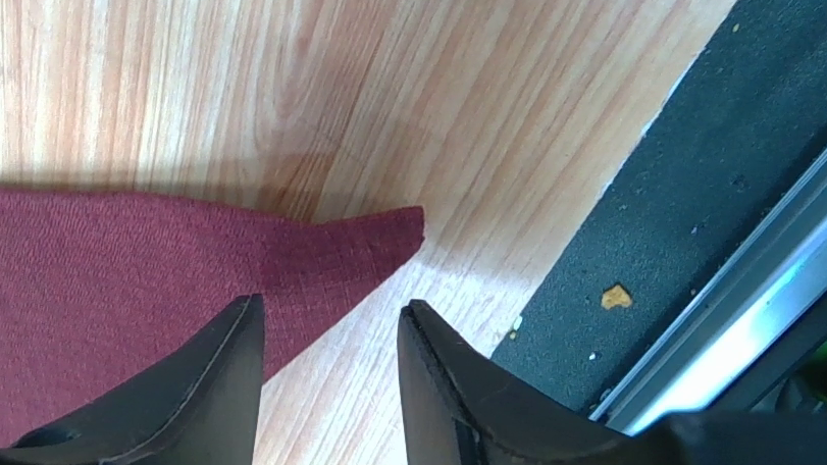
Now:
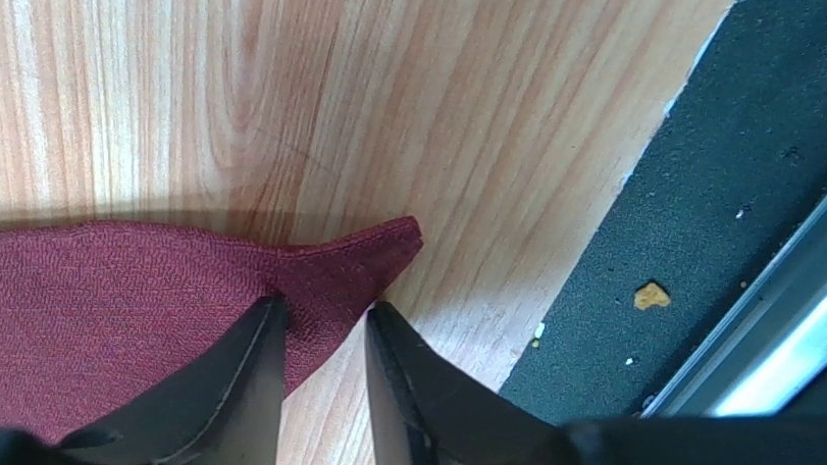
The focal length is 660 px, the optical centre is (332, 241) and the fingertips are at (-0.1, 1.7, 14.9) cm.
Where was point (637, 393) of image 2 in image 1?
[597, 386]
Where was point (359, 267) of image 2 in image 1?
[369, 249]
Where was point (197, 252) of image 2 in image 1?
[218, 227]
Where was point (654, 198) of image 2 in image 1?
[625, 210]
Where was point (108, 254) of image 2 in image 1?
[133, 224]
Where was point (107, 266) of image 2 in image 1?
[130, 235]
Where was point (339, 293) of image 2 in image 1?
[347, 271]
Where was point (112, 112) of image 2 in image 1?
[168, 91]
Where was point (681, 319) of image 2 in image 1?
[639, 320]
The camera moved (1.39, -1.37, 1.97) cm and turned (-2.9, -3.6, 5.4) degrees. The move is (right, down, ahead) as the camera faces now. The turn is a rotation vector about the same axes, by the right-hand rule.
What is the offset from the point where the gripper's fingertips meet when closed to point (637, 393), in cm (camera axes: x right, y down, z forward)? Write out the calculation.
Match in image 1: (597, 386)
Lens distortion: small
Corrected for the turn = (597, 386) rotated by (2.9, 3.6, -5.4) degrees = (655, 327)
Shift in y = 327 - 393 = -66 px
Pixels from centre = 327 - 241 = 86 px
Depth = (focal length * move down - pixels from centre * move ahead) / shift = (660 * (-1.37) - 86 * 1.97) / (-66) = (-904.2 - 169.42) / (-66) = -1073.62 / (-66) = 16.3 cm
Right of the camera = (x - centre x) * depth / focal length = (637 - 332) * 16.3 / 660 = 7.5 cm
Down from the camera = (y - centre y) * depth / focal length = (393 - 241) * 16.3 / 660 = 3.8 cm
Offset = (right, down, depth) - fingertips = (7.5, 3.8, 16.3) - (-0.1, 1.7, 14.9) = (7.6, 2.1, 1.4) cm
Between the fingers? no
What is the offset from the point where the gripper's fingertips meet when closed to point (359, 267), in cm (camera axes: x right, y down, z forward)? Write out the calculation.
Match in image 1: (369, 249)
Lens distortion: small
Corrected for the turn = (369, 249) rotated by (2.9, 3.6, -5.4) degrees = (410, 210)
Shift in y = 210 - 267 = -57 px
Pixels from centre = 210 - 241 = -31 px
Depth = (focal length * move down - pixels from centre * move ahead) / shift = (660 * (-1.37) - (-31) * 1.97) / (-57) = (-904.2 - (-61.07)) / (-57) = -843.13 / (-57) = 14.8 cm
Right of the camera = (x - centre x) * depth / focal length = (359 - 332) * 14.8 / 660 = 0.6 cm
Down from the camera = (y - centre y) * depth / focal length = (267 - 241) * 14.8 / 660 = 0.6 cm
Offset = (right, down, depth) - fingertips = (0.6, 0.6, 14.8) - (-0.1, 1.7, 14.9) = (0.7, -1.1, -0.1) cm
Between the fingers? maybe
